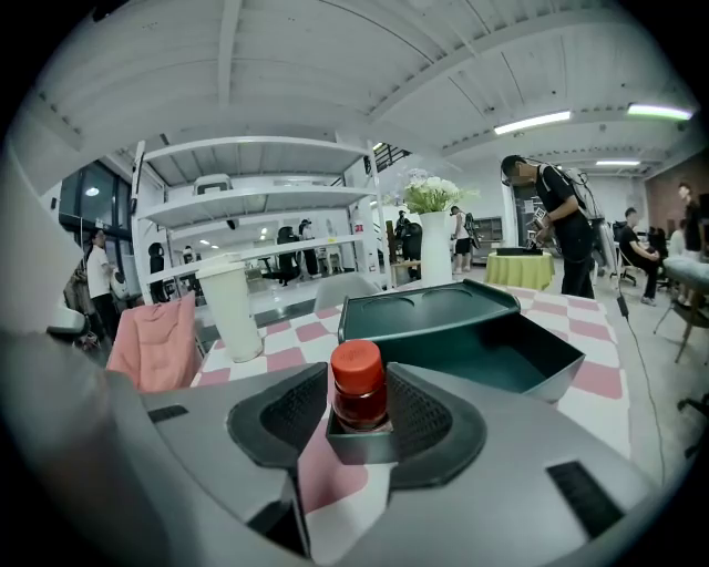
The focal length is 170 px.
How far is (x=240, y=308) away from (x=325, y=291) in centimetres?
58.8

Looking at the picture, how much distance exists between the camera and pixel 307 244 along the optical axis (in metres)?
1.259

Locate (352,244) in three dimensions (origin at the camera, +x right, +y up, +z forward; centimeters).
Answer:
(-5.0, 50.0, 214.8)

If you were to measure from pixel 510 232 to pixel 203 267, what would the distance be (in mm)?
5189

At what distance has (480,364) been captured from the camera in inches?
7.10

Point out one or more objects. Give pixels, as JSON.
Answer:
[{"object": "small dark holder", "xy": [358, 447]}]

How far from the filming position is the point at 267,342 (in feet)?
1.091

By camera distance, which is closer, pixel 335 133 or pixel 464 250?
pixel 335 133

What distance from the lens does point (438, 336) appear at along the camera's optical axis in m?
0.181

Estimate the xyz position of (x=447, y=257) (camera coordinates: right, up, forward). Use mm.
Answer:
(264, 73, 452)

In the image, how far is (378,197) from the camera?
1538 millimetres

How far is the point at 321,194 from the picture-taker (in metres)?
1.329

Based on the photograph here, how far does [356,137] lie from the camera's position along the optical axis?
192.7 cm

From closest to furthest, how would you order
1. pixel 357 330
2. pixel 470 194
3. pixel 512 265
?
1. pixel 357 330
2. pixel 470 194
3. pixel 512 265

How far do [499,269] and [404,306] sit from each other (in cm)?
152.4

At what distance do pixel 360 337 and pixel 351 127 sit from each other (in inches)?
112.66

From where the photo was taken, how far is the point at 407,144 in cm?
249.6
